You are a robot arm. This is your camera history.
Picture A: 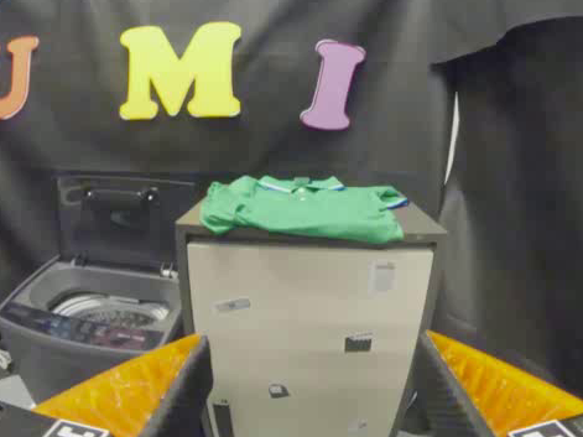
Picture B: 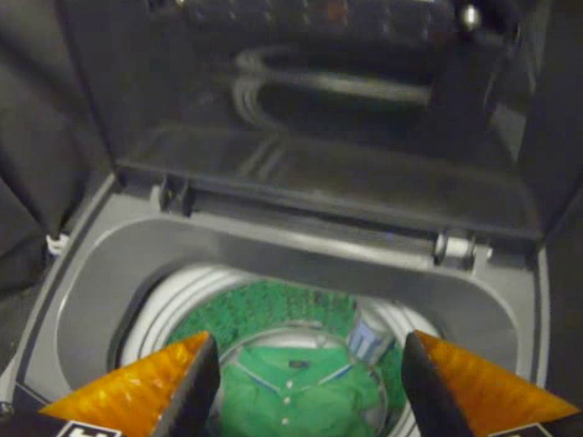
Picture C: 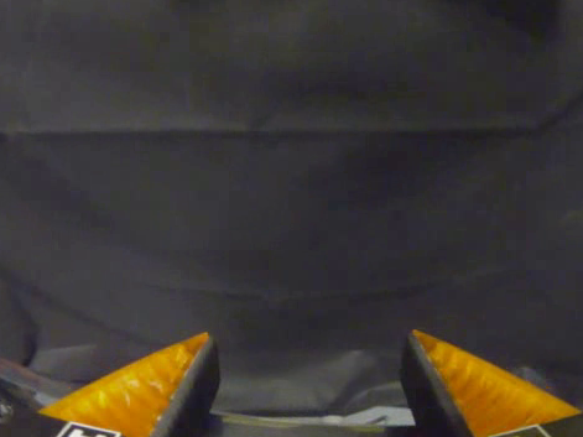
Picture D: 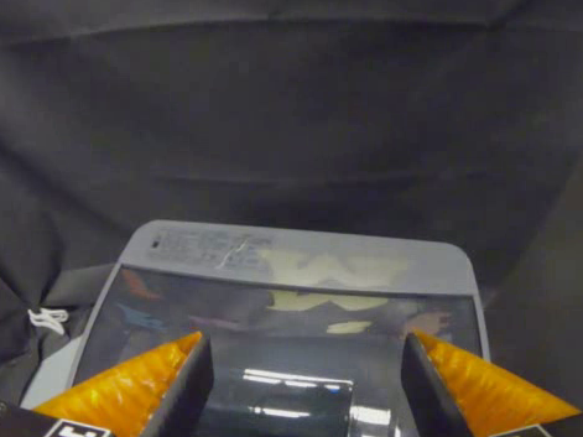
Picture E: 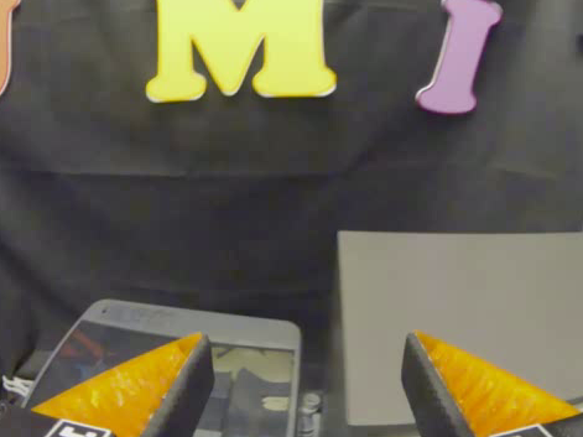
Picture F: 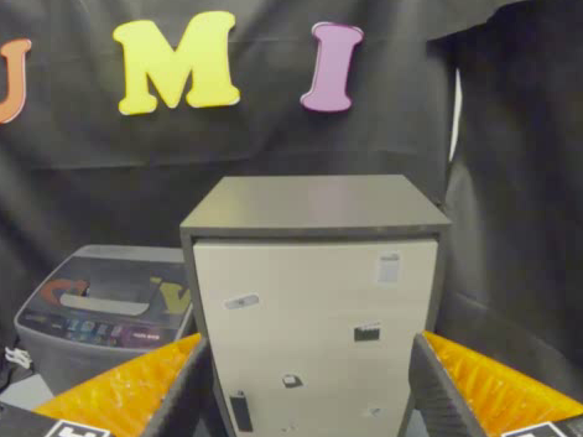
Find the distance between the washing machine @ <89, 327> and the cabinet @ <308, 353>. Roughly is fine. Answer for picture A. 16 inches
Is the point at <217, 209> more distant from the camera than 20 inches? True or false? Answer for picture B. false
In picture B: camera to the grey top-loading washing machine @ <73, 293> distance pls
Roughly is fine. 10 inches
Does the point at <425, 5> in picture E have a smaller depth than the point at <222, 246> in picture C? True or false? false
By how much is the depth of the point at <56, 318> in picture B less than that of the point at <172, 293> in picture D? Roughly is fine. 3 inches
